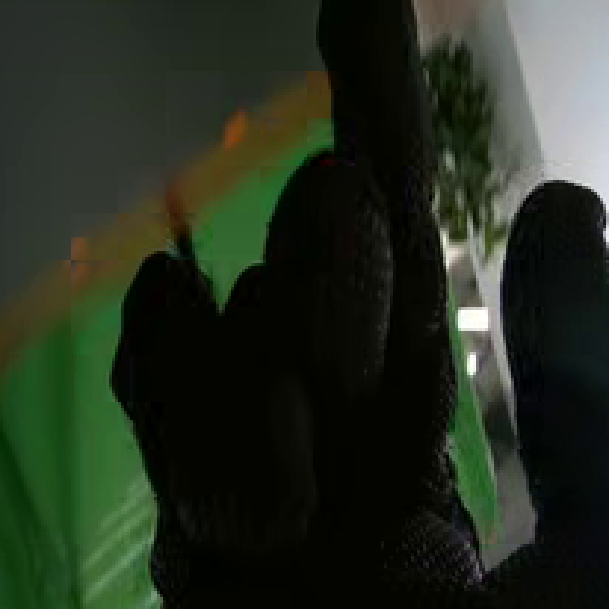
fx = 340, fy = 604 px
Verify: point x=220, y=255 has smaller depth from the camera than point x=572, y=119.
Answer:
Yes
Are the camera and point x=93, y=400 less than 0.5 metres apart?
Answer:
No
Locate a leafy plant and estimate the distance from the camera (meters).
Answer:
x=462, y=125, 2.29 metres
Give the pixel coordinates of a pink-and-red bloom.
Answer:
I'd need a view that shows the pink-and-red bloom, and this one doesn't.
